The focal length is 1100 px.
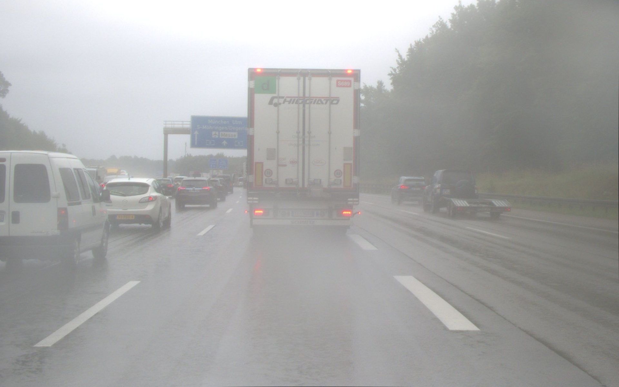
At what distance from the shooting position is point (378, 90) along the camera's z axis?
25.3m

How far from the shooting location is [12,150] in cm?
1633

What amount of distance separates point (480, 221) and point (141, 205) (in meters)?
14.6

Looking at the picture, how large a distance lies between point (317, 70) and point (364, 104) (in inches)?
52.2

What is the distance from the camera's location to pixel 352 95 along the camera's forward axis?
83.0 feet

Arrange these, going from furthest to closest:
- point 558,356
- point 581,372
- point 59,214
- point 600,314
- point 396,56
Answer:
point 396,56 → point 59,214 → point 600,314 → point 558,356 → point 581,372

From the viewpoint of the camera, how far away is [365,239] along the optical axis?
83.0ft

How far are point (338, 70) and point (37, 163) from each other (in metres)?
10.3

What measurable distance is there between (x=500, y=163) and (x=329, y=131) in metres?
15.6

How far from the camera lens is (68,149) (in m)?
16.4

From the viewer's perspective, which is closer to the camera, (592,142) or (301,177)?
(301,177)

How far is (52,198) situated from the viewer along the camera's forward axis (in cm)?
1643

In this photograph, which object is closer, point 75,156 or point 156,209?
point 75,156

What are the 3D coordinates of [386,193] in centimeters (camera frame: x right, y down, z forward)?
(180, 10, 2525)

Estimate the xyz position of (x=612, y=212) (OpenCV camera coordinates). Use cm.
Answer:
(1322, 98, 4787)

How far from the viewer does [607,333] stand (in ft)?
35.0

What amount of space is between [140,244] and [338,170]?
6949 mm

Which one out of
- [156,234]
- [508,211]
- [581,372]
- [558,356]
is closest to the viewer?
[581,372]

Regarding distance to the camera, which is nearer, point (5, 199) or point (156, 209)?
point (5, 199)

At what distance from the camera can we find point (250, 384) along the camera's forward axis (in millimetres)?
25099

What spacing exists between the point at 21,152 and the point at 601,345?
9627mm

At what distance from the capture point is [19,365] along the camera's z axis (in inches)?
640

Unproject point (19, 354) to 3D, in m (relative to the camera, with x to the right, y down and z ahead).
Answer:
(-4.21, 2.40, 16.18)
